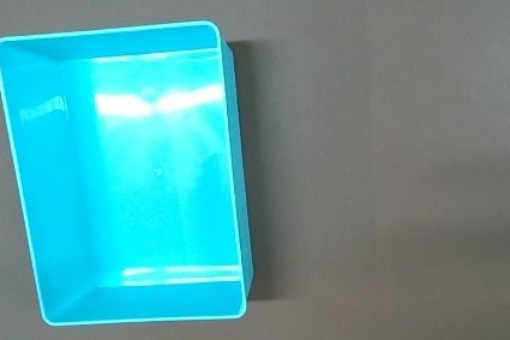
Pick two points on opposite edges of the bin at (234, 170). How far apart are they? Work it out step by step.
Real size ≈ 32.3 cm
Opposite edges: (111, 28), (138, 321)
Size in the image = √((138 − 111)² + (321 − 28)²) = 294 px
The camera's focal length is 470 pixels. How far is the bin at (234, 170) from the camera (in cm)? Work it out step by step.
Depth = focal length × real size / size in the image = 470 × 32.3 / 294 = 51.6 cm
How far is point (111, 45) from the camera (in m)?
0.527
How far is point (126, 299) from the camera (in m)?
0.591
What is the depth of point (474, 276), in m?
0.616
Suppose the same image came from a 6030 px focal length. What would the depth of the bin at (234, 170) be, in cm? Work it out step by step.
Depth = focal length × real size / size in the image = 6030 × 32.3 / 294 = 662.5 cm
